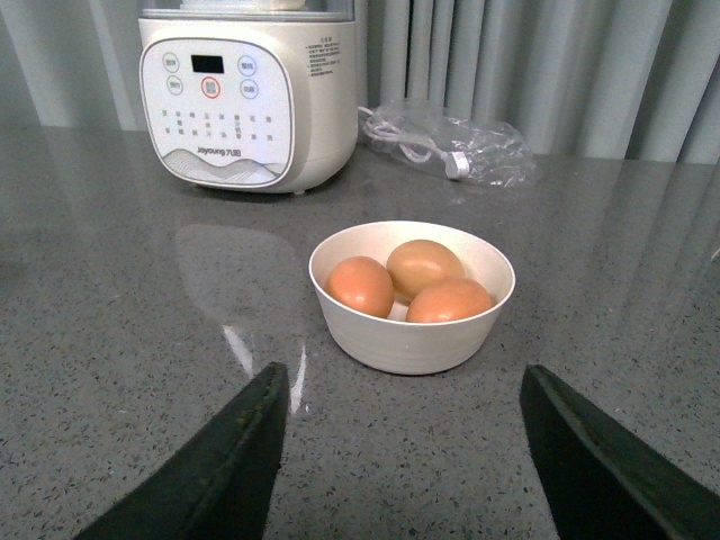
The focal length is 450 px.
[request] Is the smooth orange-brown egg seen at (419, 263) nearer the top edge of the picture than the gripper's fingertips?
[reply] Yes.
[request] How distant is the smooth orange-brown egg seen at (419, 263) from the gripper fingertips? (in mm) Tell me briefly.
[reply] Roughly 186 millimeters.
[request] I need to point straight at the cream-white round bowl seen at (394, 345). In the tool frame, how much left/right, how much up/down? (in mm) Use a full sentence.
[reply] Move the gripper 9 millimeters to the right and 77 millimeters down.
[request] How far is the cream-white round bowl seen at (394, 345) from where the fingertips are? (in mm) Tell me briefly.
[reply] The cream-white round bowl seen at (394, 345) is 131 millimeters away.
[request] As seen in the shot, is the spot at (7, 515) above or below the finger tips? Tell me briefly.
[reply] The spot at (7, 515) appears below the finger tips in the shot.
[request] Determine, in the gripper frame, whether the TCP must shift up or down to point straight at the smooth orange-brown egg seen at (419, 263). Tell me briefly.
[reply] It's down in the gripper's frame.
